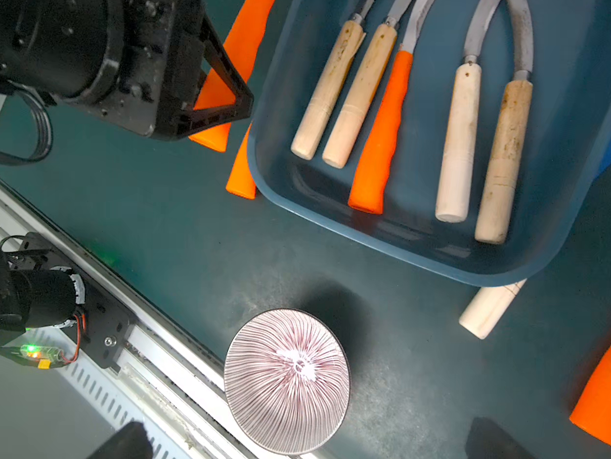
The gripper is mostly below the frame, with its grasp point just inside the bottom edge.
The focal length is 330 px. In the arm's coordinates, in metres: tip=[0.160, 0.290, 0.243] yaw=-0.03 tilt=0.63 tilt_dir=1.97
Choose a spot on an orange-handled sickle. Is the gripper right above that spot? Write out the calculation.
Orange-handled sickle: pixel (367, 196)
Spot straight below the gripper: (369, 337)
Gap right in the image ≈ 0.002 m
Gap up in the image ≈ 0.122 m
Image right, in the arm's axes = (cos(yaw), sin(yaw)) = (cos(-0.03), sin(-0.03)) = (1.000, -0.030)
Image up, in the arm's axes = (-sin(yaw), cos(yaw)) = (0.030, 1.000)
Move = gap right × image right + gap up × image up = 0.002 × (1.000, -0.030) + 0.122 × (0.030, 1.000) = (0.006, 0.122) m
Target = tip + move = (0.160, 0.290) + (0.006, 0.122) = (0.166, 0.412) m
Distance to move = √(0.006² + 0.122²) = 0.122 m
Lined up (within 0.02 m)? 0.122 ≥ 0.02, so no
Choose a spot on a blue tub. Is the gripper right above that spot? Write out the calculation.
Blue tub: pixel (598, 9)
Spot straight below the gripper: (369, 337)
Gap right in the image ≈ 0.193 m
Gap up in the image ≈ 0.263 m
Image right, in the arm's axes = (cos(yaw), sin(yaw)) = (cos(-0.03), sin(-0.03)) = (1.000, -0.030)
Image up, in the arm's axes = (-sin(yaw), cos(yaw)) = (0.030, 1.000)
Move = gap right × image right + gap up × image up = 0.193 × (1.000, -0.030) + 0.263 × (0.030, 1.000) = (0.201, 0.257) m
Target = tip + move = (0.160, 0.290) + (0.201, 0.257) = (0.361, 0.547) m
Distance to move = √(0.201² + 0.257²) = 0.326 m
Lined up (within 0.02 m)? 0.326 ≥ 0.02, so no
